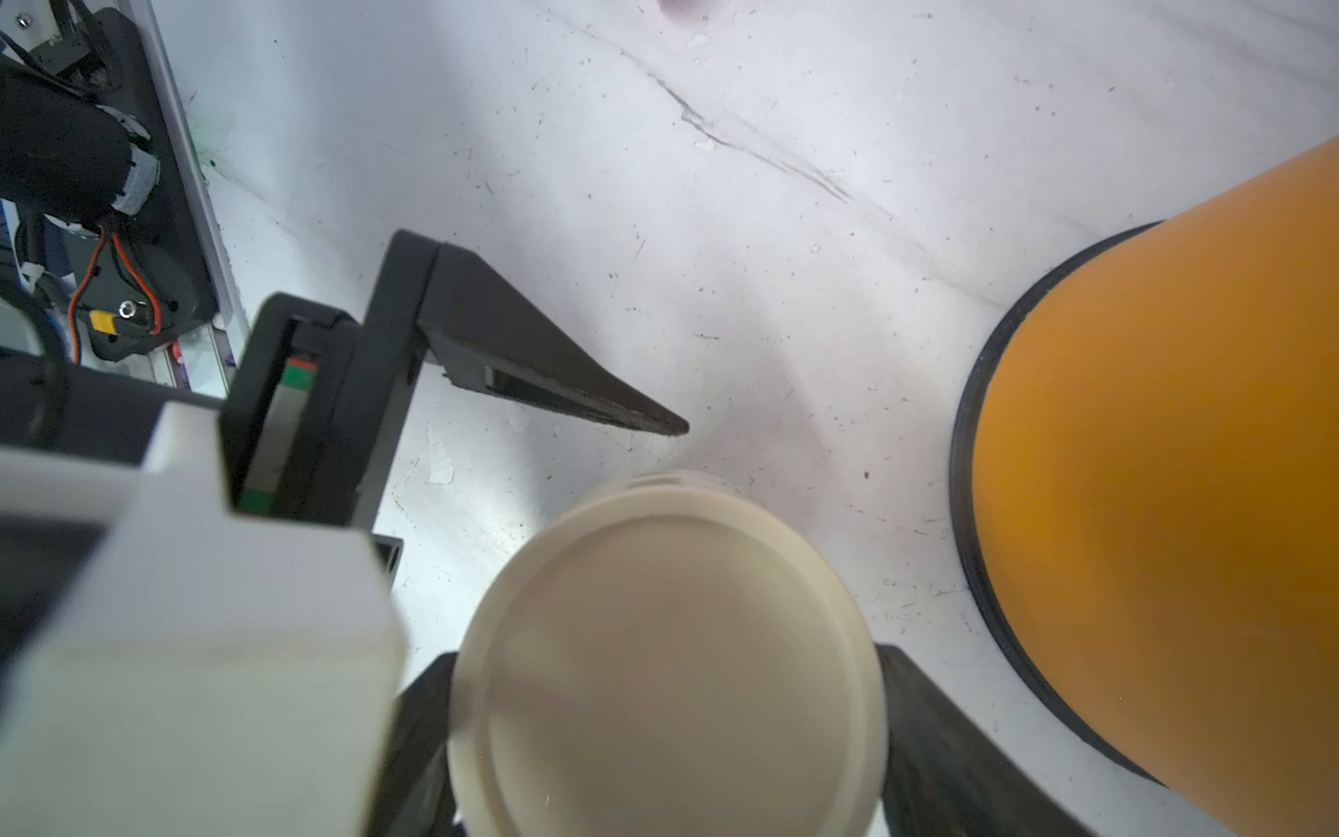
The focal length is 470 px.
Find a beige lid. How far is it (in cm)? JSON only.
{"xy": [667, 687], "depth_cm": 8.6}
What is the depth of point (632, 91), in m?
0.250
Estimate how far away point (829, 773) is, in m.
0.083
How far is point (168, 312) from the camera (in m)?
0.262
